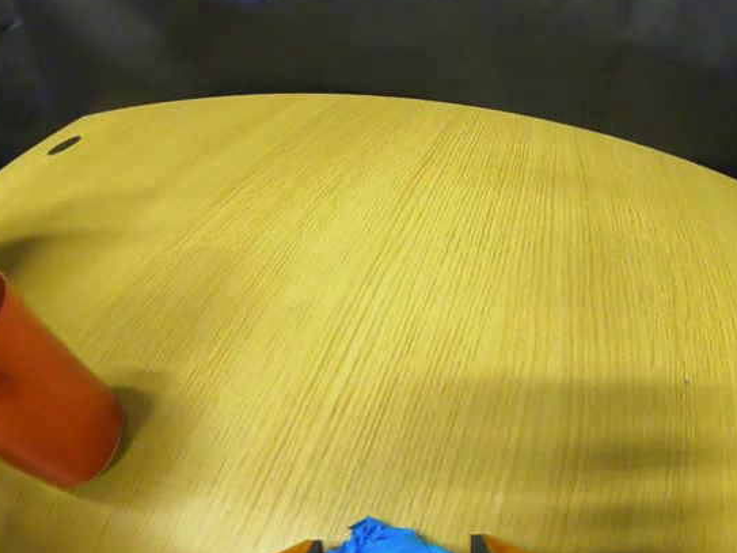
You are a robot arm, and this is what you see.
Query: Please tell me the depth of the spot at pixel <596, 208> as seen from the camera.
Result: approximately 29.9 centimeters
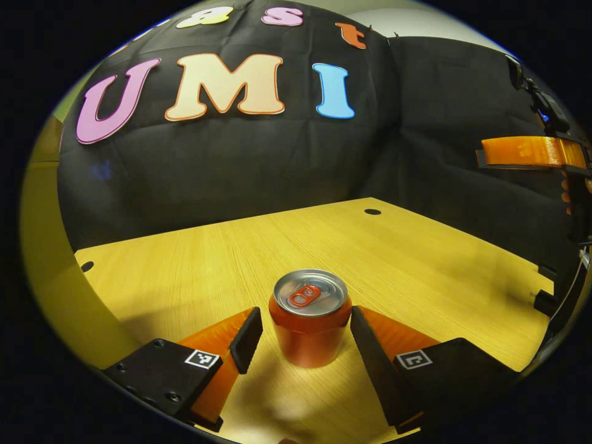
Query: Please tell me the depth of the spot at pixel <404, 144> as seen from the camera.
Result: approximately 71.5 centimeters
